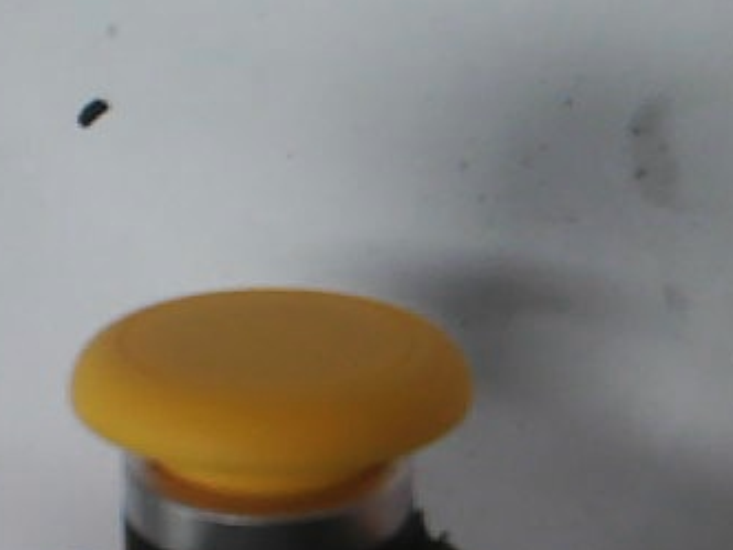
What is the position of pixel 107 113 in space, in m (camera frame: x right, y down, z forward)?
(-0.046, -0.028, 0.189)

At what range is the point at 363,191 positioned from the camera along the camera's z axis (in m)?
0.184

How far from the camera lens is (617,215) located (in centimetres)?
17.9

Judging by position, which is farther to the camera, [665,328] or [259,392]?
[665,328]

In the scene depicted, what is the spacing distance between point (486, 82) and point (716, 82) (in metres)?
0.034

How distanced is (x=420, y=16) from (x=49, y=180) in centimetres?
7.0

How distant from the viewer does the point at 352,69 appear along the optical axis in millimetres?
183

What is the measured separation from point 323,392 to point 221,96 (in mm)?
100

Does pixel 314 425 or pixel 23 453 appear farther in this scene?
pixel 23 453

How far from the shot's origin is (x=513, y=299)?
0.182m

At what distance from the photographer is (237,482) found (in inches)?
3.87

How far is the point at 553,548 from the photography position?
18.5 centimetres

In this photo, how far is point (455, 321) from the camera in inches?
7.25

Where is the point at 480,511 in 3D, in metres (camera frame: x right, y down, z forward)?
(0.019, 0.040, 0.186)

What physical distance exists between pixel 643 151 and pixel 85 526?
0.117 meters

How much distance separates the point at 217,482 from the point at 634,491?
103 millimetres

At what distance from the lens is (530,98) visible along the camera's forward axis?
0.590ft

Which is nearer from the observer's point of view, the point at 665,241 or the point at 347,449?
the point at 347,449

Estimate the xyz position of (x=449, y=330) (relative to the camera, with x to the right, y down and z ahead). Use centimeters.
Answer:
(1.4, 0.9, 18.4)

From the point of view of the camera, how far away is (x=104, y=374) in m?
0.103
